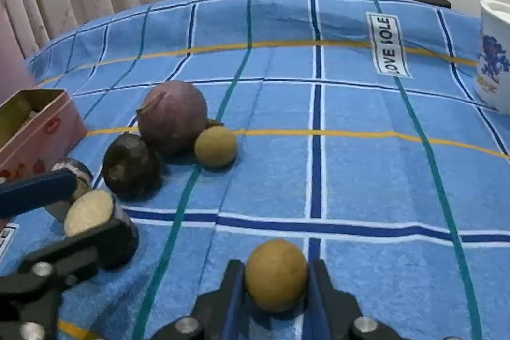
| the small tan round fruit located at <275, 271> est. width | 2.4 centimeters. |
